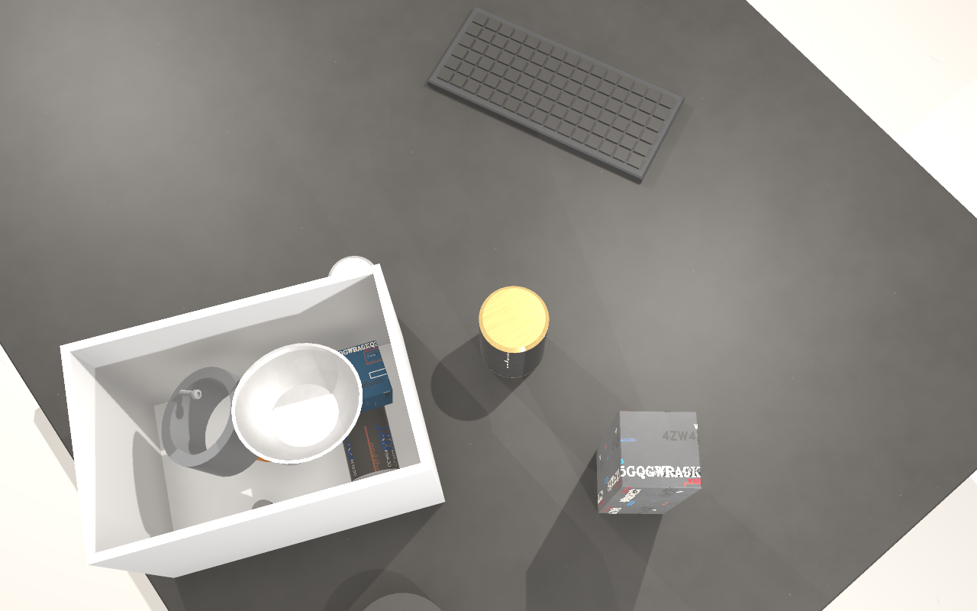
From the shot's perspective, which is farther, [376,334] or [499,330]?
[376,334]

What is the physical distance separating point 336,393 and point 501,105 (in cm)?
46.0

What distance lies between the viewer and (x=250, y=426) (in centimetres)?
85.1

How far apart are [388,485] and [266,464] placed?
260 millimetres

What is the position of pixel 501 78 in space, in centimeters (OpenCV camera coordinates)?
(1.6, -28.9, 116.3)

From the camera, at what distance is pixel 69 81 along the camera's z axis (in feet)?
3.881

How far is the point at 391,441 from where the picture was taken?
0.988 metres

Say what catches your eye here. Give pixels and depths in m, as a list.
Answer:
- bolt (192,394): 0.879 m

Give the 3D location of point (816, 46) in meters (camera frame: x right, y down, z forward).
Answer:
(0.695, -0.548, 1.934)

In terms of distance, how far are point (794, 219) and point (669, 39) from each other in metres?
0.292

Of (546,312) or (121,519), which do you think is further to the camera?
(546,312)

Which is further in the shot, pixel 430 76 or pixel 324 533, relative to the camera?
pixel 430 76

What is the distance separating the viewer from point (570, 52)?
1.172 meters

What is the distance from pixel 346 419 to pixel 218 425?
9.58 inches

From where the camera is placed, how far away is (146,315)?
107.6cm

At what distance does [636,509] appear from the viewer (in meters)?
0.961

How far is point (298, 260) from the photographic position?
1.097m

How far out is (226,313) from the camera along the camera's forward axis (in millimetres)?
848
